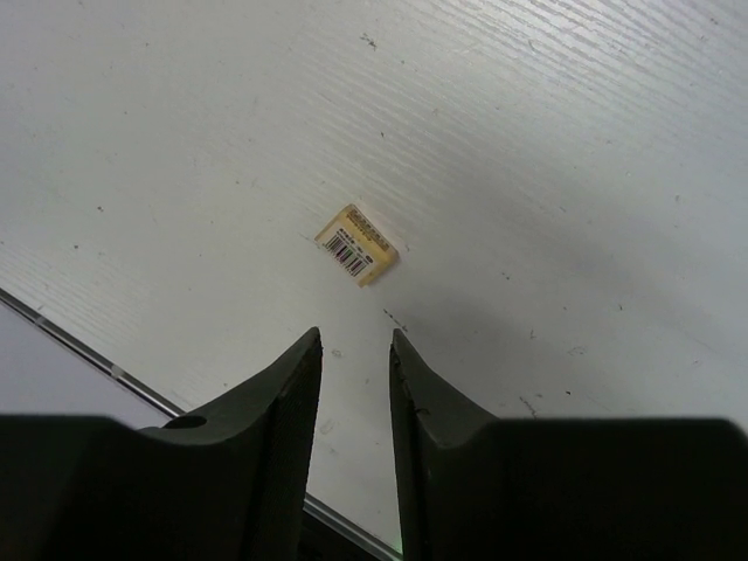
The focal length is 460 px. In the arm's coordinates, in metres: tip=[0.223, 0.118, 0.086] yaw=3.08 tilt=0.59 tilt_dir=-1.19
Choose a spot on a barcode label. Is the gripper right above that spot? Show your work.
Barcode label: pixel (357, 246)
Going straight down, the gripper lands at: (406, 268)
Gap right in the picture ~ -0.020 m
Gap up in the picture ~ 0.013 m
Picture right, in the arm's axes = (cos(yaw), sin(yaw)) = (cos(3.08), sin(3.08)) = (-0.998, 0.062)
Picture up, in the arm's axes = (-sin(yaw), cos(yaw)) = (-0.062, -0.998)
Move = gap right * picture right + gap up * picture up = -0.020 * (-0.998, 0.062) + 0.013 * (-0.062, -0.998) = (0.019, -0.014) m
Goal = tip + move = (0.223, 0.118) + (0.019, -0.014) = (0.242, 0.104) m
Length of the move = sqrt(0.019**2 + (-0.014)**2) = 0.024 m
Lined up (within 0.02 m)? 0.024 >= 0.02, so no
